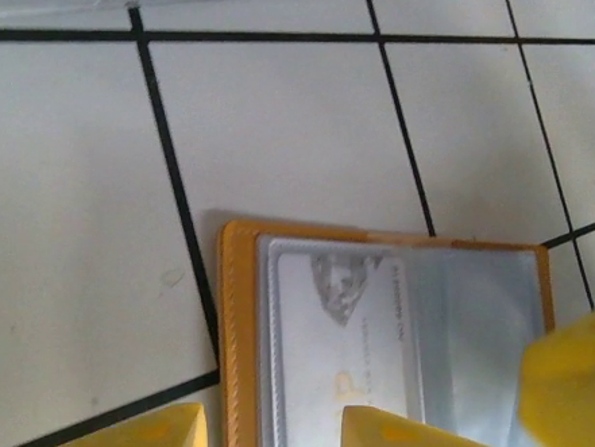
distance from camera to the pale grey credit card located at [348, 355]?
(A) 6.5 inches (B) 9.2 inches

A

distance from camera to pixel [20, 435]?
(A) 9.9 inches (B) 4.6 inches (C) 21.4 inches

B

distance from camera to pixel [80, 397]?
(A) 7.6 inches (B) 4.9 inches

B

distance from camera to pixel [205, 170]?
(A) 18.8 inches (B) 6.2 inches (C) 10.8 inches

B

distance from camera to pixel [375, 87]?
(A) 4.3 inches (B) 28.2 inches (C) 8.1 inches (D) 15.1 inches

C

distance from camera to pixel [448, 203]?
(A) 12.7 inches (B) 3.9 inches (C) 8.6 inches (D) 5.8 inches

C

